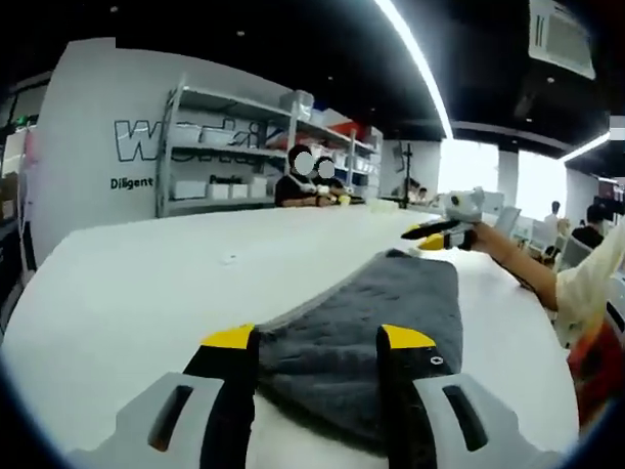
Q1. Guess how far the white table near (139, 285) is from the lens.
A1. 24.7 cm

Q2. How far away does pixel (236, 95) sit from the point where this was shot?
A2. 243.5 cm

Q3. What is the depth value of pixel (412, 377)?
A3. 6.6 cm

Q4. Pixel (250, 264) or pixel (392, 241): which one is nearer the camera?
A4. pixel (250, 264)

